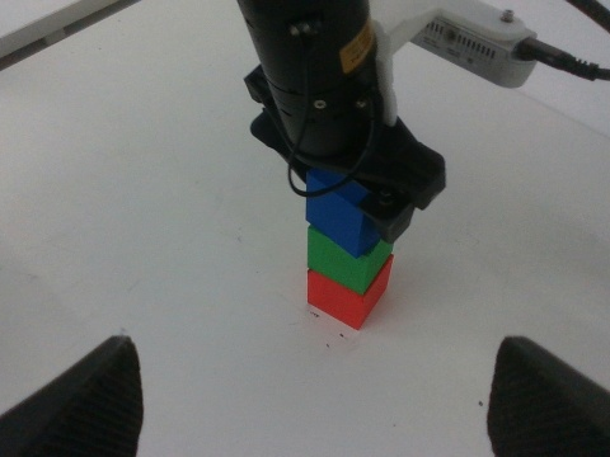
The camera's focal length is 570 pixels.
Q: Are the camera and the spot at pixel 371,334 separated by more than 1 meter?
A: No.
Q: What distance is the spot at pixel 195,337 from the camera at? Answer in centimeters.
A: Approx. 46.8 centimeters.
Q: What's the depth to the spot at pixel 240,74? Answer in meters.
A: Approx. 0.687 meters.
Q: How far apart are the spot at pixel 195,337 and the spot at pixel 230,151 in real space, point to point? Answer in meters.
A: Approx. 0.219 meters.
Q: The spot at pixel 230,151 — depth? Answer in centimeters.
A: Approx. 60.4 centimeters.
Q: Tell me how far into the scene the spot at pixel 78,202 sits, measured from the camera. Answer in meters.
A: Approx. 0.549 meters.
